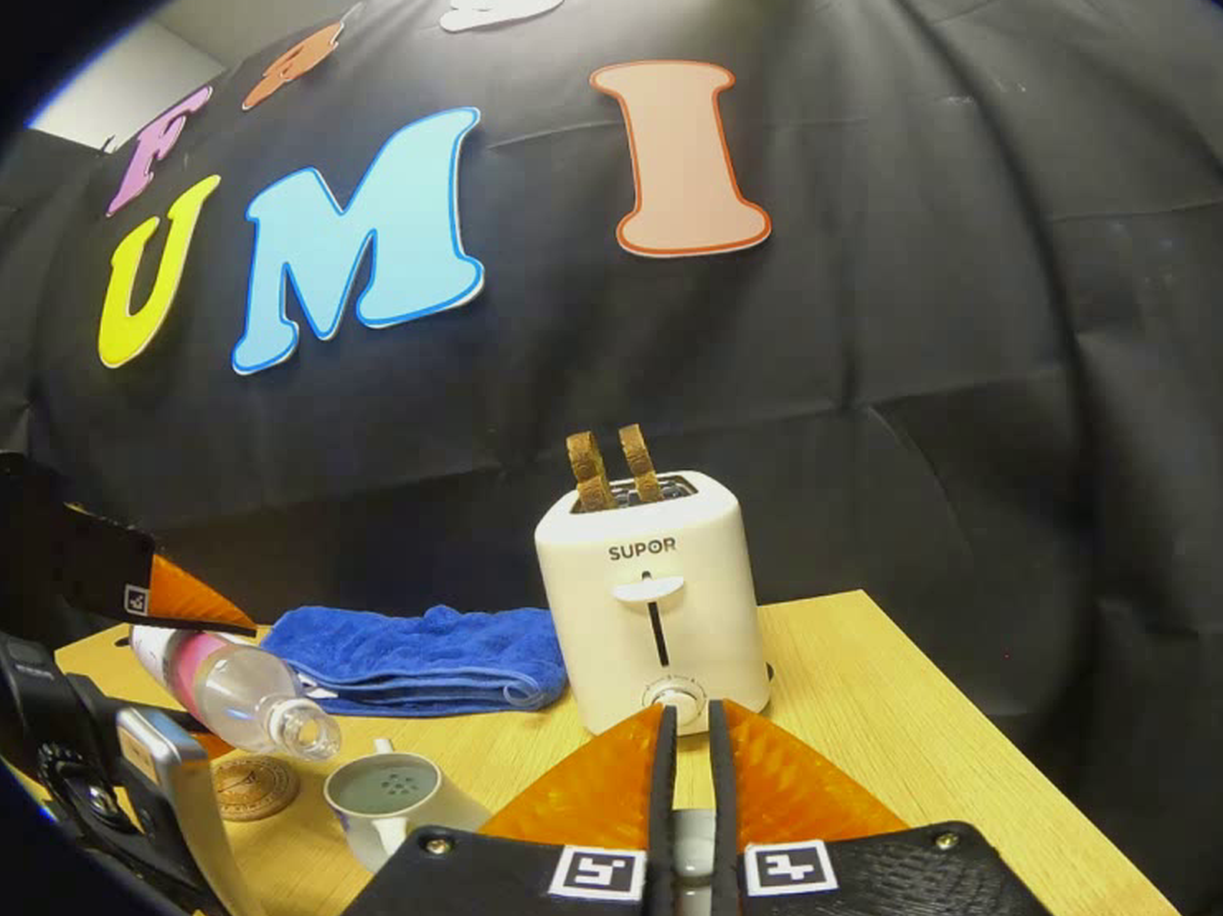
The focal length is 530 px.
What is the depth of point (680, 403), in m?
0.51
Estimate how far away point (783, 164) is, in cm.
49.2
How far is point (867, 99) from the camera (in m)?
0.46
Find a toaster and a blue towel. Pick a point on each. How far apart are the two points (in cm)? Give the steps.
Toaster: pixel (651, 591), depth: about 27.2 cm
Blue towel: pixel (429, 665), depth: about 37.1 cm
Gap in the image plane: about 22.0 cm
Depth gap = 37.1 - 27.2 = 9.9 cm
Total distance = sqrt(gap in the image plane^2 + depth gap^2) = sqrt(22.0^2 + 9.9^2) = 24.1 cm
